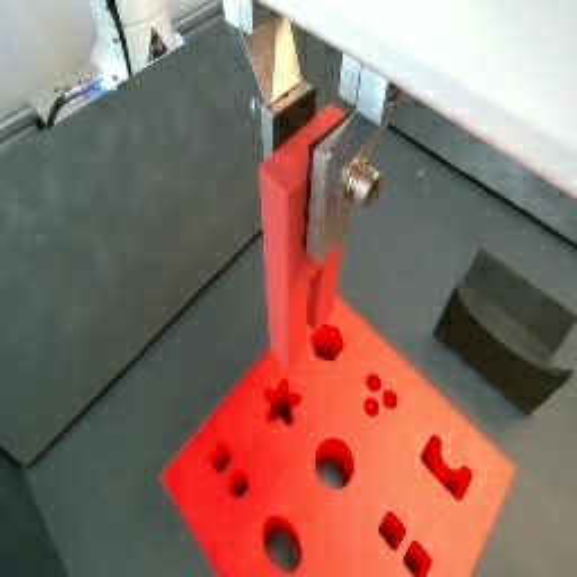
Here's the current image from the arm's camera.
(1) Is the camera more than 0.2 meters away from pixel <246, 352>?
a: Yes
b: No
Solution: a: Yes
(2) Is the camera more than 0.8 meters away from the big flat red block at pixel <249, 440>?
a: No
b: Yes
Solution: a: No
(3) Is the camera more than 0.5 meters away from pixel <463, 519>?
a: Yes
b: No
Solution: b: No
